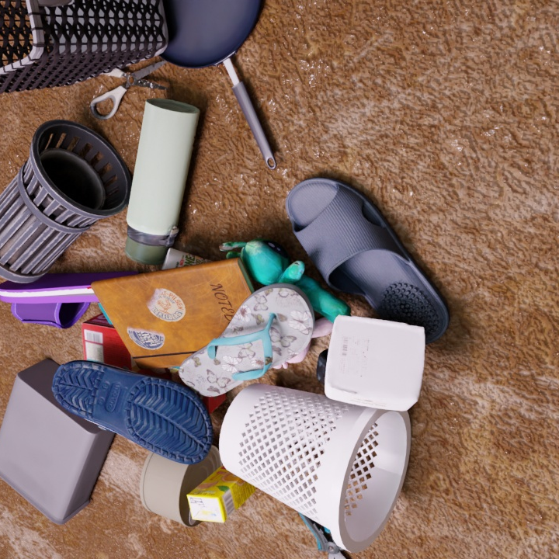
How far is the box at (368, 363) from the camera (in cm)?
87.7
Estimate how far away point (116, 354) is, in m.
1.088
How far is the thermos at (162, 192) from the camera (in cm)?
101.2
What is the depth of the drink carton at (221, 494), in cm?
105.9
